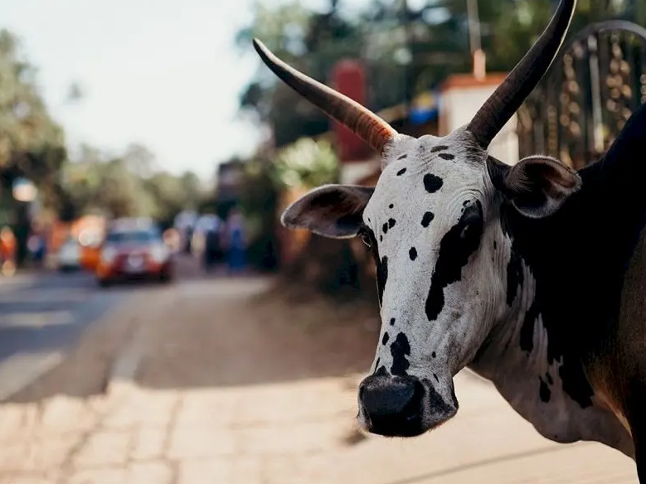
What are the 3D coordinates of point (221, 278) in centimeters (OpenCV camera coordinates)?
(-339, 123, 2902)

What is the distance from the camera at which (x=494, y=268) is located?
10.3ft

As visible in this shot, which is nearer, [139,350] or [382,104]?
[139,350]

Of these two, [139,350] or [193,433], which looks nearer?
[193,433]

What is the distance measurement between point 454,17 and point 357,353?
2812 cm

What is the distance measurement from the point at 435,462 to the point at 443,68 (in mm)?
29041

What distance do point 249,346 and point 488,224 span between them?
8.81 metres

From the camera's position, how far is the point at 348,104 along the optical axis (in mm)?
3591

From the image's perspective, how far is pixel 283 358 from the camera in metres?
10.6

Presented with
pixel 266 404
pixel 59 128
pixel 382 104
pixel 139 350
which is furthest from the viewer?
pixel 59 128

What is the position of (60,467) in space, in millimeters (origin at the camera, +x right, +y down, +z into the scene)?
(-1729, 1488, 5667)

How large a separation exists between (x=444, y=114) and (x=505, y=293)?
371 inches

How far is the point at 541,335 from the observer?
331 cm

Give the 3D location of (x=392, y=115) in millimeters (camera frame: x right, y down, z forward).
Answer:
(1841, -3358, 23489)

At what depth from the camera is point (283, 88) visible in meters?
40.2

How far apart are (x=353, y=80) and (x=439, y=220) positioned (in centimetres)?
1930

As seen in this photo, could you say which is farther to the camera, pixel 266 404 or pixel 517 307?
pixel 266 404

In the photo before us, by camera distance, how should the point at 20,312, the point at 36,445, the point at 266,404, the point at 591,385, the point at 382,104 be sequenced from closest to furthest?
the point at 591,385, the point at 36,445, the point at 266,404, the point at 20,312, the point at 382,104

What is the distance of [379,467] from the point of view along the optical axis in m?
5.56

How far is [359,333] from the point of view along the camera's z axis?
11598mm

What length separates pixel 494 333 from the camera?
331cm

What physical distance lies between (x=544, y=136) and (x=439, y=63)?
2306 cm

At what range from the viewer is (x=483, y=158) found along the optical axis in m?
3.18
